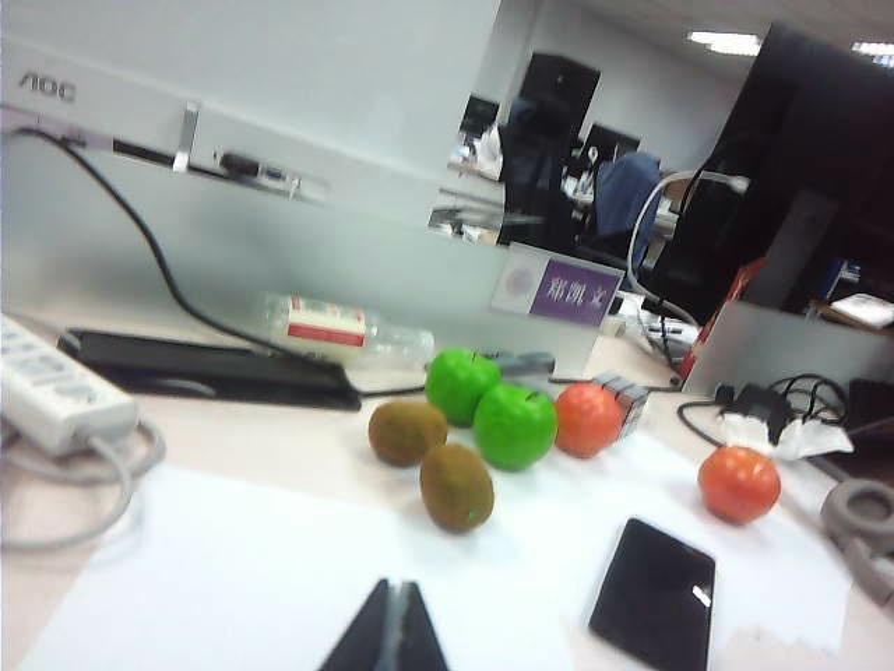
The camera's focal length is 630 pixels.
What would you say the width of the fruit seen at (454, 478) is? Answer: 2.0 inches or so.
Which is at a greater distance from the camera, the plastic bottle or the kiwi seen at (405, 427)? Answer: That's the plastic bottle.
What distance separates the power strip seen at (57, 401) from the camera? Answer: Its depth is about 16.5 inches.
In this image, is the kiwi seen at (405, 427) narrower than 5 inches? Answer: Yes.
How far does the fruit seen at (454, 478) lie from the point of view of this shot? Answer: It's about 18.7 inches away.
